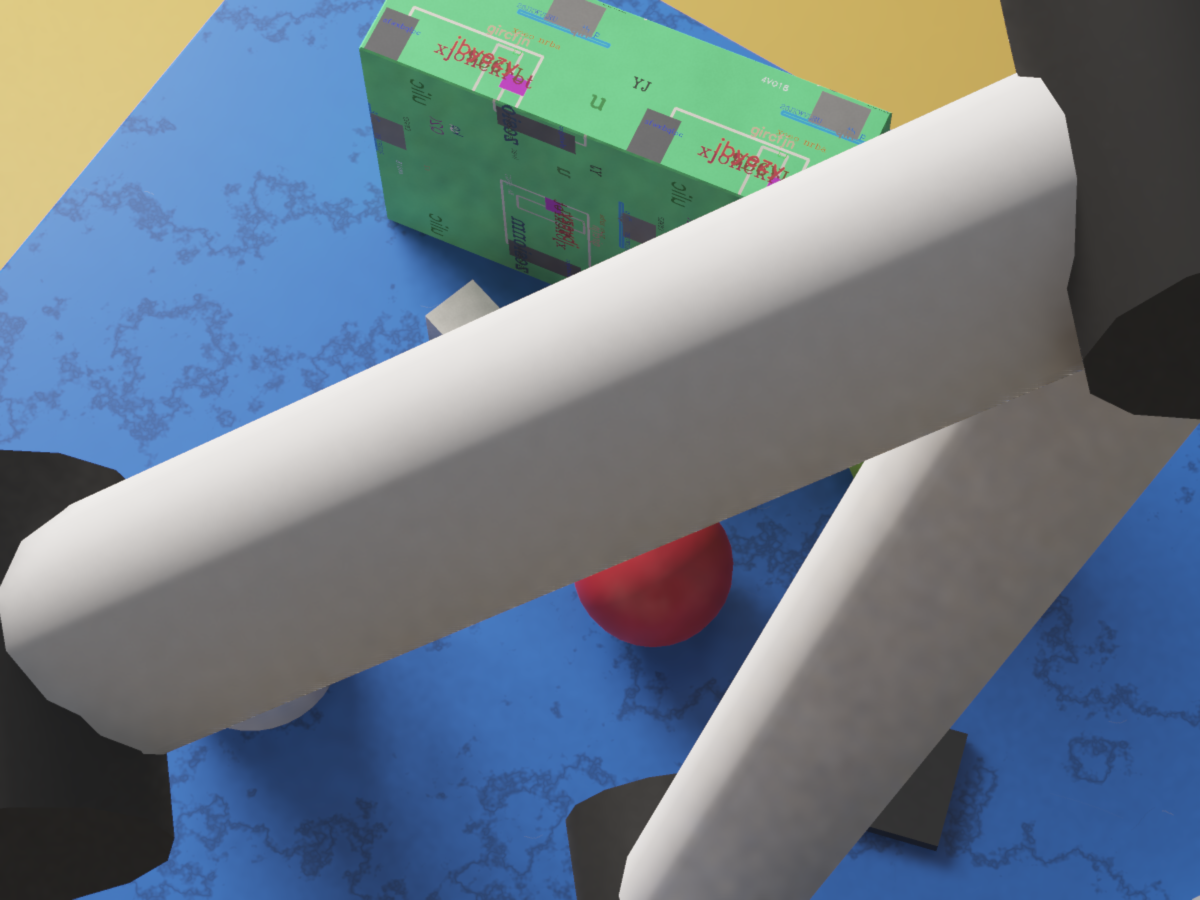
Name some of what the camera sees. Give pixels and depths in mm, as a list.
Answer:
- box (578, 127): 1203 mm

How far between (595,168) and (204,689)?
61.8 cm

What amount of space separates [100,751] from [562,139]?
2.003 ft

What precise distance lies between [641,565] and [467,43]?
0.730ft

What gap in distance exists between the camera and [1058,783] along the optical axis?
4.089 ft

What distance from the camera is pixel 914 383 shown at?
1.895ft

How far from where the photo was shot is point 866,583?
0.736 meters

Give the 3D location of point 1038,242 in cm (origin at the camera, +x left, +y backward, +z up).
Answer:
(-8.2, -56.1, 3.9)

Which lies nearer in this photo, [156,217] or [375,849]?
[375,849]

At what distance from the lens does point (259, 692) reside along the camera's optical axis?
25.02 inches

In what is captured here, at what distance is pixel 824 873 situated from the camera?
0.925 metres

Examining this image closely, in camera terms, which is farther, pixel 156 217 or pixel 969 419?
pixel 156 217

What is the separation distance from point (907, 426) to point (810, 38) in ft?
5.712

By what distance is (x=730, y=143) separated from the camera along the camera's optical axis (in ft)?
3.934

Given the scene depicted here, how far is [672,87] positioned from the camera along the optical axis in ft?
3.968

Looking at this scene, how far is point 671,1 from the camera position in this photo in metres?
2.314

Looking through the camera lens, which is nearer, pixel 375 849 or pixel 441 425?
pixel 441 425

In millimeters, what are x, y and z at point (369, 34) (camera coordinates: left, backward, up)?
(93, -1221, 168)
